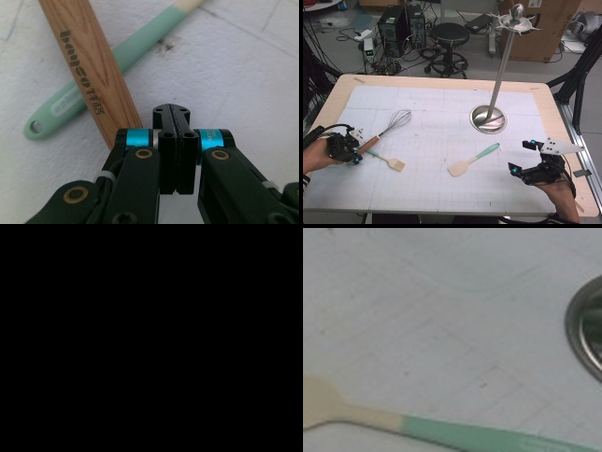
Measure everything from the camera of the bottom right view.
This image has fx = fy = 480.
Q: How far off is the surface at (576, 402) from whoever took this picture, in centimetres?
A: 26.1 centimetres.
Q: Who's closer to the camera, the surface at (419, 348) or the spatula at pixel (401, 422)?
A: The spatula at pixel (401, 422).
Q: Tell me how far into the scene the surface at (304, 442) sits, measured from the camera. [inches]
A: 9.5 inches.
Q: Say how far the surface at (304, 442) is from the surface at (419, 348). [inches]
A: 3.6 inches.
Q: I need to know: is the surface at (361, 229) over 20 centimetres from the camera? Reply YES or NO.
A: YES.
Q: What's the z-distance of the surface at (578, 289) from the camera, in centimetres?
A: 34.0 centimetres.
